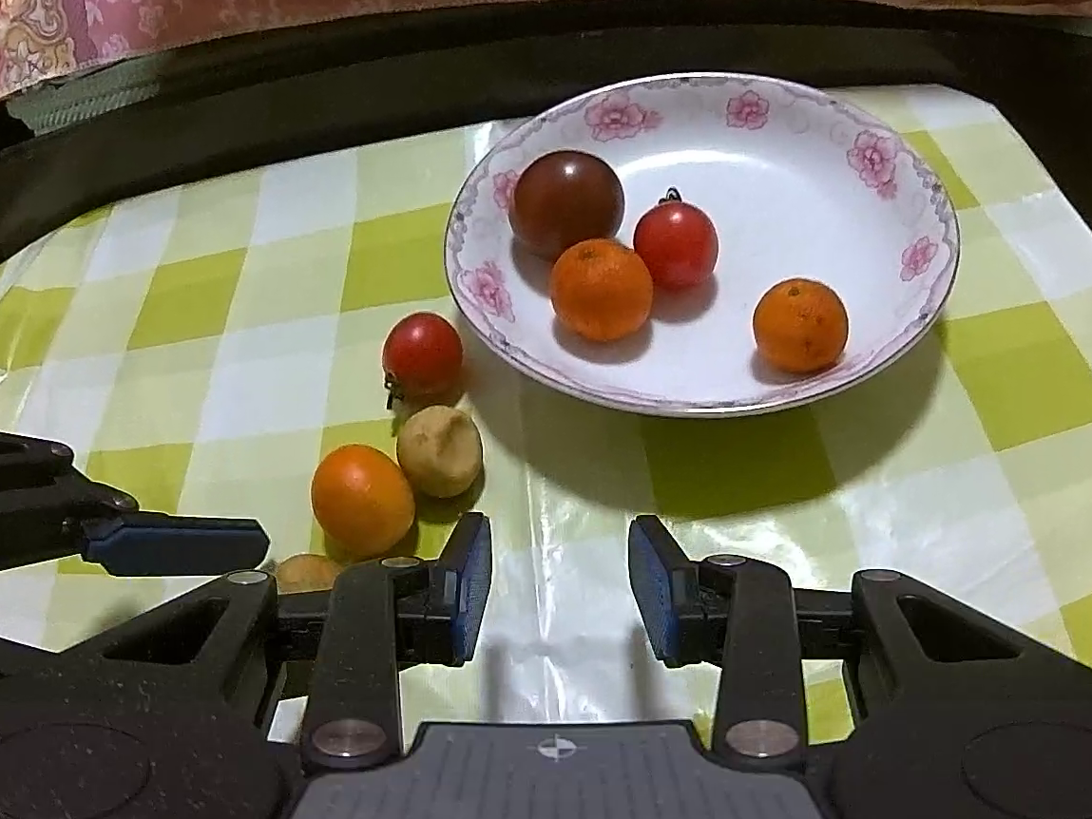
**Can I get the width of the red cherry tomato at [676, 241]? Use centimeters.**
It's about 3.1cm across.

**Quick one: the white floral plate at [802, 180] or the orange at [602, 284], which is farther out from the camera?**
The white floral plate sits farther back.

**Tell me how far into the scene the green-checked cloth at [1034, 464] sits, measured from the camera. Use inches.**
Depth: 7.5in.

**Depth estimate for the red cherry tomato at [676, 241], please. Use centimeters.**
I'd estimate 23.6cm.

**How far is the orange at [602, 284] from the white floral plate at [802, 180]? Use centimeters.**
Close to 11.4cm.

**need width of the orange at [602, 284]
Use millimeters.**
My estimate is 33mm.

